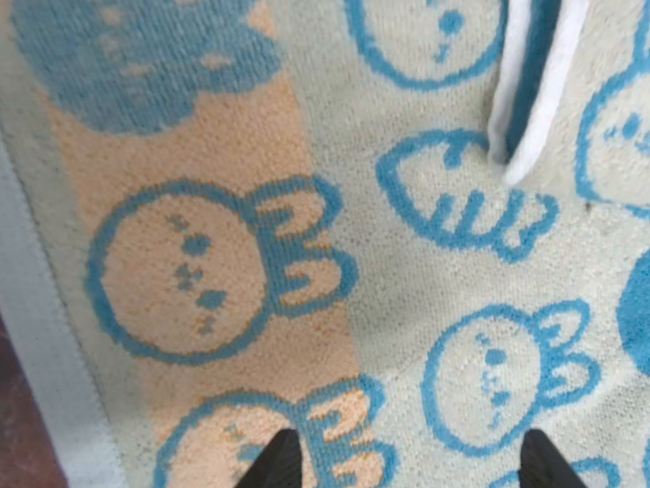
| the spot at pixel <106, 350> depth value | 13.6cm |
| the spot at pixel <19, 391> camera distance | 13.8cm |
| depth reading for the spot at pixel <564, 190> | 11.6cm |
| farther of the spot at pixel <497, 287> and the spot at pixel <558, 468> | The spot at pixel <497, 287> |
